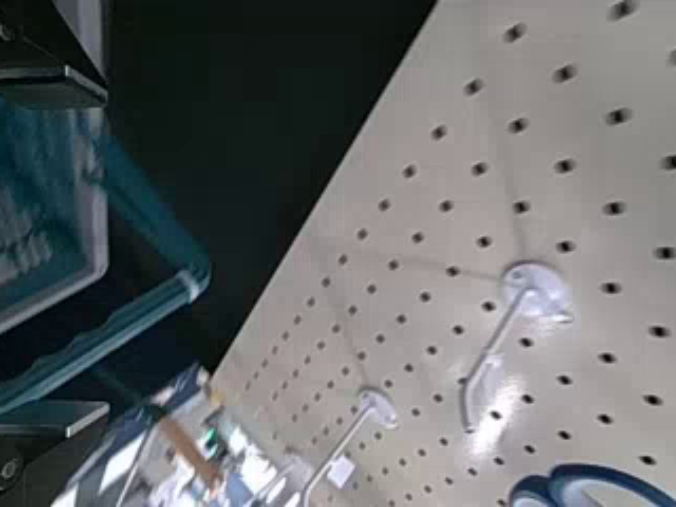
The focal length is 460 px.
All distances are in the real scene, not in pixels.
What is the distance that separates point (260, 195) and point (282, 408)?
0.724 ft

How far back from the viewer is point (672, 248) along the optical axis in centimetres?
20.5

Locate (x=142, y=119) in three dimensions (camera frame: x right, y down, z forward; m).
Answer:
(-0.179, -0.123, 0.414)

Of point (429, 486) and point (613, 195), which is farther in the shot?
point (429, 486)

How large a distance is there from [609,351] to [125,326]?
25.1 cm

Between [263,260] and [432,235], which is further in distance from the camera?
[263,260]

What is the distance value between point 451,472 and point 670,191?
9.91 inches

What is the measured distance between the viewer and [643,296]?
21.9 cm

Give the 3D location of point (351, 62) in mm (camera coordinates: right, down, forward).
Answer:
(8, -116, 279)

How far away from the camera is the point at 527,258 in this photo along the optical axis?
0.245 m

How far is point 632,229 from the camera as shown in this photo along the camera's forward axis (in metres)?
0.211

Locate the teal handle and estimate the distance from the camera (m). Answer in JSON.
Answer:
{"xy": [159, 218], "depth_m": 0.267}

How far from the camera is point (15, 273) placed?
36.0cm

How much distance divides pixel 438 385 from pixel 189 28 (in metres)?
0.315

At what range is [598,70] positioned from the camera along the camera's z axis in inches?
7.67

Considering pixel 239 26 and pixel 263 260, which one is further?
pixel 263 260

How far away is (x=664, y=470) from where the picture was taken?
0.248 m

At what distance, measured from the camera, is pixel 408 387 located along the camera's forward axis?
0.338 metres
